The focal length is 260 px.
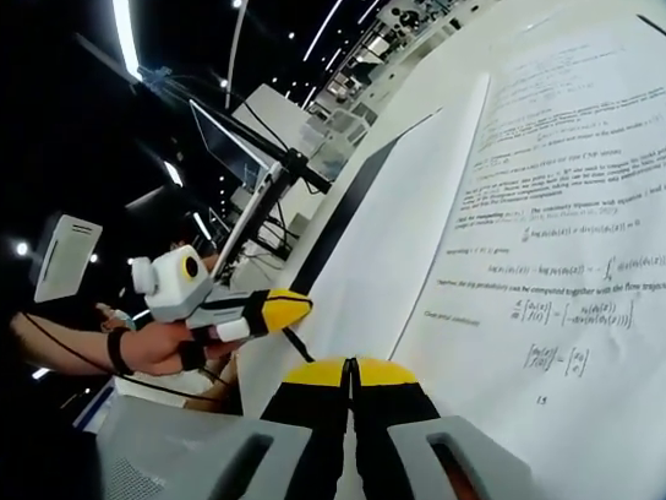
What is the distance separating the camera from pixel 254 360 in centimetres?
33.8

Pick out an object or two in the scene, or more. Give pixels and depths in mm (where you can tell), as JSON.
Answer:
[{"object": "blank page", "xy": [398, 229], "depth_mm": 187}, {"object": "printed page", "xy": [569, 255]}]

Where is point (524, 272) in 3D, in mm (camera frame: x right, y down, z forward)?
(69, 9, 75)

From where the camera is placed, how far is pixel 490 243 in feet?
0.32

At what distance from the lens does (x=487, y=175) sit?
123 millimetres

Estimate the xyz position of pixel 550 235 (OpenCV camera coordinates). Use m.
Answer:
(0.080, -0.005, 0.071)

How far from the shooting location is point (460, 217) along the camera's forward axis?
0.13m

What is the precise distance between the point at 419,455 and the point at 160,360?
0.30m

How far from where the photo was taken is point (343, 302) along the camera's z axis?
0.20 m

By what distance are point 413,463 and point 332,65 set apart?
5933 mm

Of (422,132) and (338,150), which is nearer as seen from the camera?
(422,132)

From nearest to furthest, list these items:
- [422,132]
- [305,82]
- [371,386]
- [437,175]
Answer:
[371,386] < [437,175] < [422,132] < [305,82]

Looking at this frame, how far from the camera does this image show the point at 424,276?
0.424ft

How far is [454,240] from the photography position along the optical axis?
0.12 meters

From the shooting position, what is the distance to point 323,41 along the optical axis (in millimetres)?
4180

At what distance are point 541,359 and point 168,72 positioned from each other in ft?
2.97

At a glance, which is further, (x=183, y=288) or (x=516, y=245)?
(x=183, y=288)

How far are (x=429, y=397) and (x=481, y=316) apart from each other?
0.04 meters
